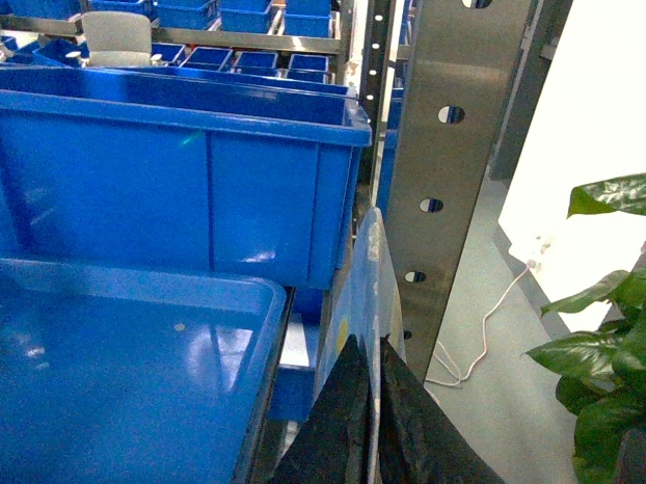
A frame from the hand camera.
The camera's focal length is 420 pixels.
camera-to-pixel 136,446 distance:
27cm
distance from pixel 199,412 to pixel 381,376:
26cm
pixel 381,376 depth value:
8cm
lens-to-pixel 101,400 distance:
30cm
depth of pixel 189,229:
40cm
pixel 128,169 camera range:
38cm
pixel 434,81 depth:
19cm
